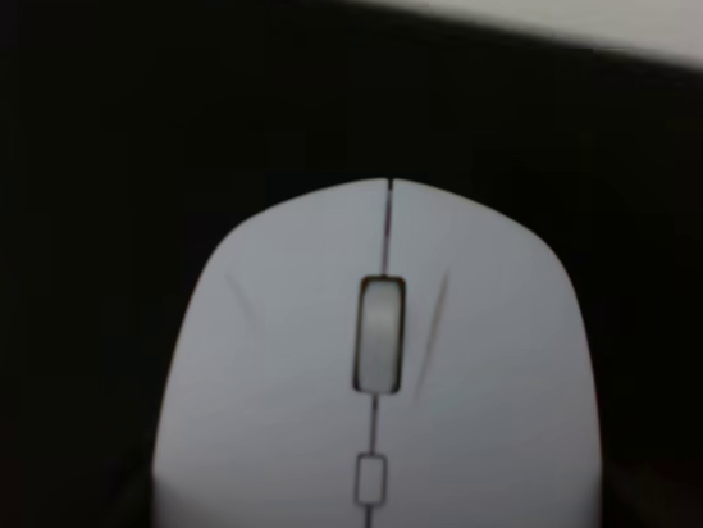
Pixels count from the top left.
Question: Estimate, in the real 3D scene, the distance from point [71, 141] to point [418, 338]. Tell me briefly.
Answer: Going straight from point [71, 141] to point [418, 338] covers 12.2 cm.

Question: Estimate, in the real 3D scene, the distance from point [310, 479] to point [533, 435]. Tell me briefly.
Answer: Going straight from point [310, 479] to point [533, 435] covers 3.3 cm.

Question: Estimate, in the real 3D scene, the distance from point [597, 60] to point [429, 30]. Tell me briefly.
Answer: Going straight from point [597, 60] to point [429, 30] covers 4.2 cm.

Question: Along the viewing direction, how far away is point [310, 479]? Tell me briefly.
Answer: Looking through the camera, point [310, 479] is about 11.3 cm away.

Question: Okay, point [418, 338] versus point [517, 160]: which one's closer to the camera? Tell me briefly.
Answer: Checking point [418, 338] against point [517, 160], the one with less depth is point [418, 338].

Question: please estimate depth for point [533, 435]
Tell me briefly.
Answer: The camera is separated from point [533, 435] by 11.4 cm.

